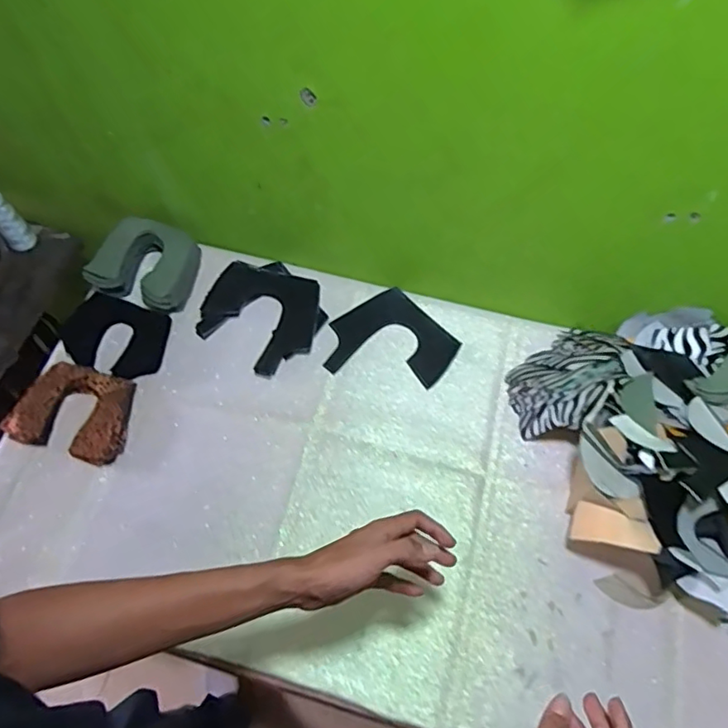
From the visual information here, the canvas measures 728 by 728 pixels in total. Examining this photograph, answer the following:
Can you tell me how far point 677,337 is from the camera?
84.1 cm

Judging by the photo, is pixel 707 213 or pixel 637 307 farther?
pixel 637 307

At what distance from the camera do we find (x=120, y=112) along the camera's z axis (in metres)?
0.827

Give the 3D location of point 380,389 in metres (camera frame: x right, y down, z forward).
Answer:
(0.025, 0.039, 0.890)

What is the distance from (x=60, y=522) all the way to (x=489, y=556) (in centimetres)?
57.6

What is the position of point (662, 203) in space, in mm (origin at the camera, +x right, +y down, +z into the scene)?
(351, -190, 686)

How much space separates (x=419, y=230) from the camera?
0.849m

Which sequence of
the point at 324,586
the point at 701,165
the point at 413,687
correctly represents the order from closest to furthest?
1. the point at 324,586
2. the point at 701,165
3. the point at 413,687

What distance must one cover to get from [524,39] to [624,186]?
21.3 centimetres

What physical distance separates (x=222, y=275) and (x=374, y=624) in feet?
1.890

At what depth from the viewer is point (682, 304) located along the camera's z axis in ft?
2.685

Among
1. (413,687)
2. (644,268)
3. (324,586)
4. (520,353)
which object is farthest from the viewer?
(520,353)

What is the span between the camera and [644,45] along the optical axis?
1.761 ft

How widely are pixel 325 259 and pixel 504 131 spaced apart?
367mm

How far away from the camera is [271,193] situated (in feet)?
2.759

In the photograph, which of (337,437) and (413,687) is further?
(337,437)

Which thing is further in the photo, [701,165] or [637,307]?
[637,307]

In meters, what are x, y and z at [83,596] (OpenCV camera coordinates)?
(-0.218, 0.181, 0.452)

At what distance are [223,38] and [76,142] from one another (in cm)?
32.1

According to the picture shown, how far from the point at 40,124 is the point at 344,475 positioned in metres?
0.684

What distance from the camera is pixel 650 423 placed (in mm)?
762

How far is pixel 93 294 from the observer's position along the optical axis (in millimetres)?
898

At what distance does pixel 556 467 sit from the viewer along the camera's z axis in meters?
0.834
